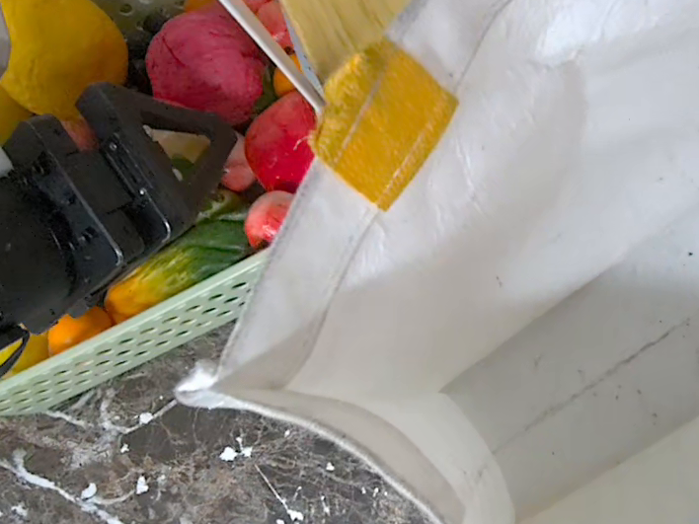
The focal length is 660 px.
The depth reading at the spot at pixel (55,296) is 300 mm.
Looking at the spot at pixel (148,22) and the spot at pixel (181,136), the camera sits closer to the spot at pixel (181,136).
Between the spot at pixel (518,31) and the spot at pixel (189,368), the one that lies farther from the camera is the spot at pixel (189,368).
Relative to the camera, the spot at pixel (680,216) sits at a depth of 338 mm.
